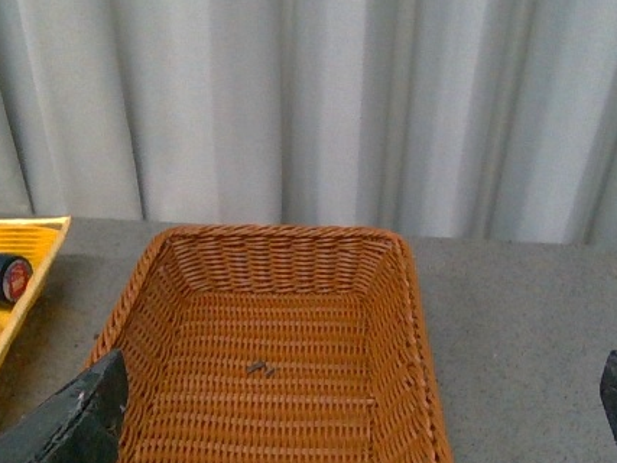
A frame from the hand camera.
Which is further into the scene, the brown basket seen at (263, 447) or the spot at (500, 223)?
the spot at (500, 223)
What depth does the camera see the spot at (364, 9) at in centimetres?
56.3 cm
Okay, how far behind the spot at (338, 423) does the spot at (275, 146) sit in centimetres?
23.3 cm
